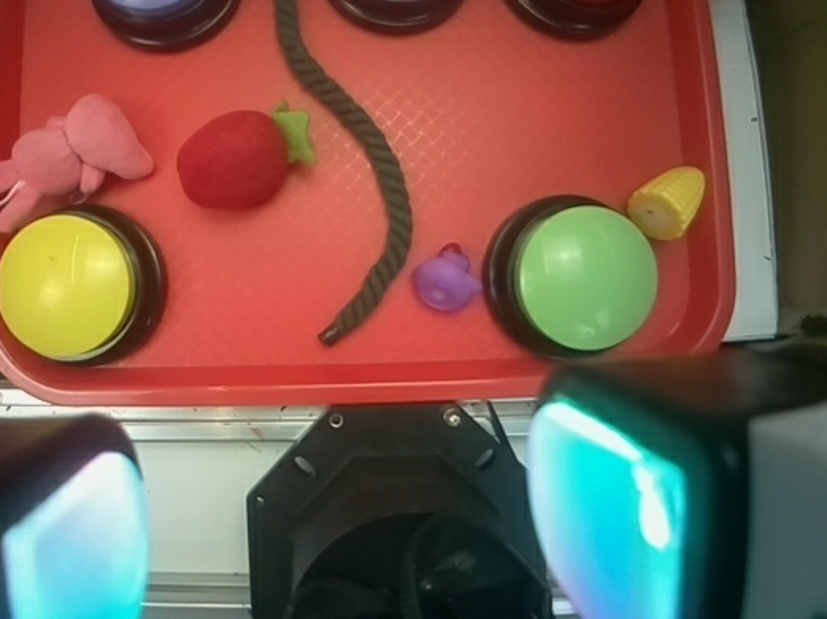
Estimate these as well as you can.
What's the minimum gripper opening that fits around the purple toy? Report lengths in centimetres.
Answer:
3.0
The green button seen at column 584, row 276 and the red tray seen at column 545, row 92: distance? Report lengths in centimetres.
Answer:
11.0
